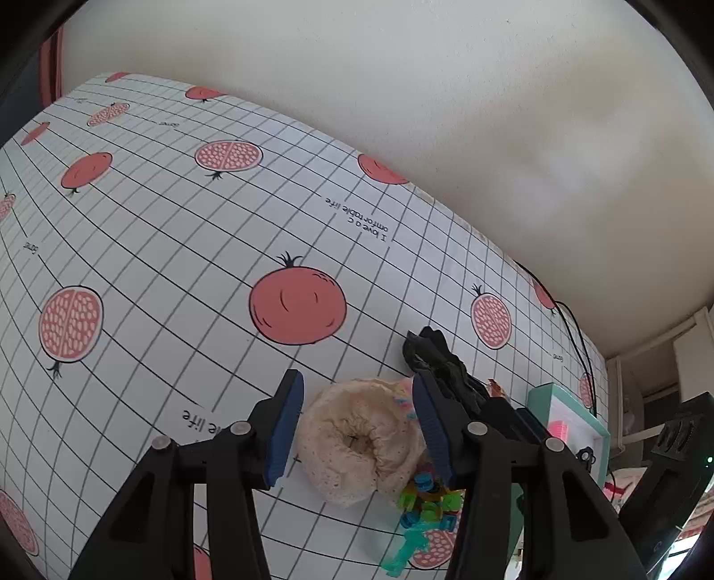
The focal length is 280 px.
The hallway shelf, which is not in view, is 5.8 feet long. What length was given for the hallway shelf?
The hallway shelf is 5.8 feet long.

How far away from the viewer does the spot at (431, 352) sit? A rough figure will do. Don't use digits.
One hundred eighty-eight millimetres

What's the range from the camera to the spot at (283, 325)? A rough figure will do. Don't use digits.
One hundred eighty-three millimetres

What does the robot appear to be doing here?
Reaching for items on a table

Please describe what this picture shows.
A black gripper with blue-grey tips is over a table with a fruit-patterned grid cloth, near a ruffled cream fabric ring, a dark item, colourful plastic pieces and an open box.

What's the z-distance of the cream scrunchie at pixel (357, 442) from the camera? A rough figure will do. Don't use digits.
One hundred fifty-three millimetres

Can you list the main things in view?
Patterned tablecloth, cream scrunchie-like ring, black item, colourful plastic pieces, green-and-white box, black gripper, wall

